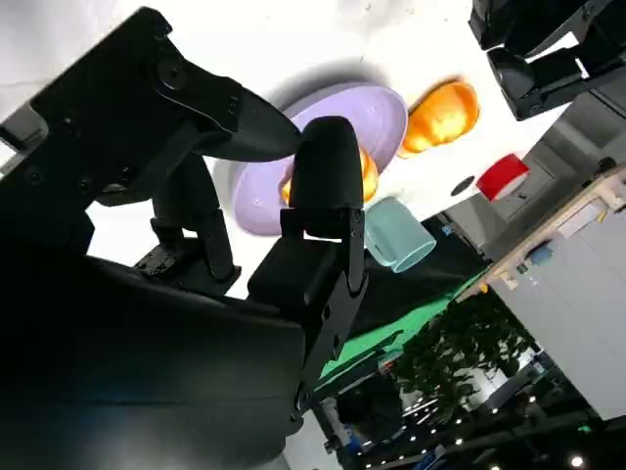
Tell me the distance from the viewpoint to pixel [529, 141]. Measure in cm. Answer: 74.6 cm.
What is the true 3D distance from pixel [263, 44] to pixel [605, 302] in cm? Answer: 263.5 cm.
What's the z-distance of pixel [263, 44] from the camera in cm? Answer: 24.7 cm.
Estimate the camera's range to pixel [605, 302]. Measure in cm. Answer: 218.4 cm.
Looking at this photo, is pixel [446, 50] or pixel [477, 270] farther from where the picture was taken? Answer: Pixel [477, 270].
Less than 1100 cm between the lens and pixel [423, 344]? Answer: Yes.
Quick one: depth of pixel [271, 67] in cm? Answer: 26.6 cm.
